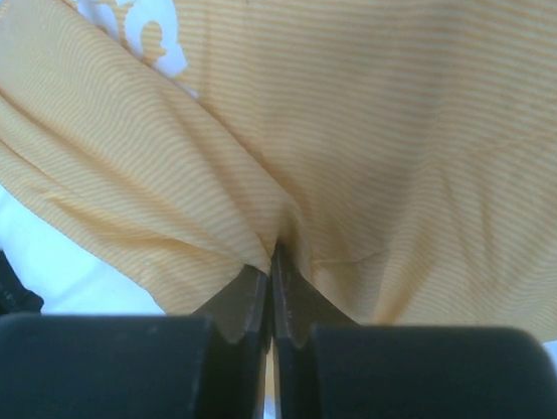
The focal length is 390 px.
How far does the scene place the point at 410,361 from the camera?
3.2 centimetres

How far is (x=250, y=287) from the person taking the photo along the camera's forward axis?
99mm

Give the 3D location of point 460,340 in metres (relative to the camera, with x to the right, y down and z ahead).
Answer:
(0.016, 0.011, 0.033)

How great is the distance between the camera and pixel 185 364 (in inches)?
1.27

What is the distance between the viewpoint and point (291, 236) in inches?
5.46

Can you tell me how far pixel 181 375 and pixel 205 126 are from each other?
11.2 centimetres

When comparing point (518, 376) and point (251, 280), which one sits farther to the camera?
point (251, 280)

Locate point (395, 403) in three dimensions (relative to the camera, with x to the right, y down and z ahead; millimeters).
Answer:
(9, 15, 30)

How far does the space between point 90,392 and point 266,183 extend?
10.4 cm

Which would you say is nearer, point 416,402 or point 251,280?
point 416,402

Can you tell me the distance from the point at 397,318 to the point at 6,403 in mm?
150

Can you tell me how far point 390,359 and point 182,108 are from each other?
0.395 feet

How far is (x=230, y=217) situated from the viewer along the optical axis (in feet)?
0.430

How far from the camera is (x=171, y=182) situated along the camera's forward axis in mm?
134

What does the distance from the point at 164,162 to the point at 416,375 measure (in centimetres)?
11.7

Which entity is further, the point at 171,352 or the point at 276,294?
the point at 276,294

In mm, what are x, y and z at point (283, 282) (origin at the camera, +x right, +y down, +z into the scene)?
(1, 19, 103)

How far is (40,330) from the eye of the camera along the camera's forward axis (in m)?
0.034

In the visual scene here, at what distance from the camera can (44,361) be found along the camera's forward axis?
32mm

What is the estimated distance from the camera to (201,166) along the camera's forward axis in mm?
130
